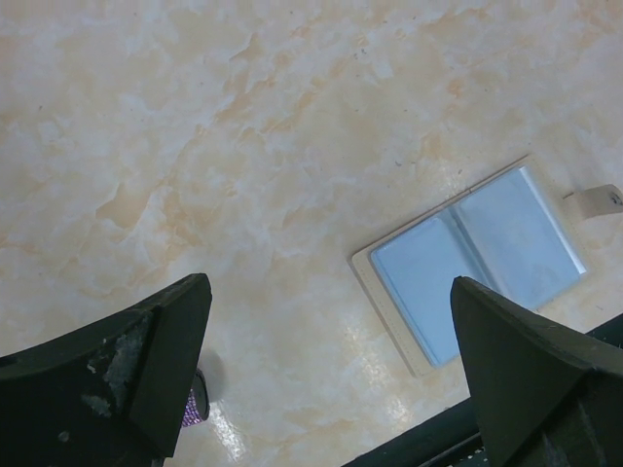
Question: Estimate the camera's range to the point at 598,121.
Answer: About 307 millimetres.

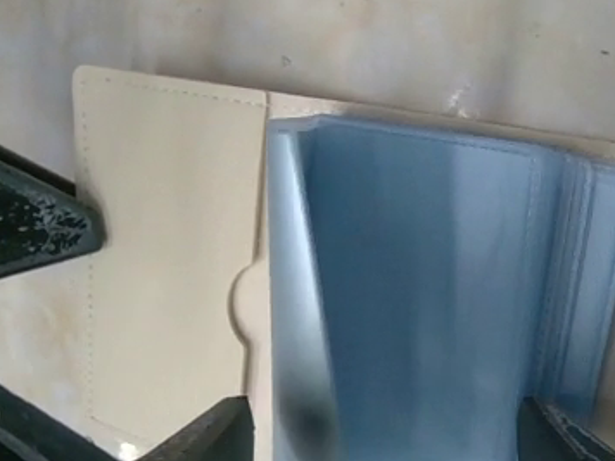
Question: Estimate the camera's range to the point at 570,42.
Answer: About 143 millimetres.

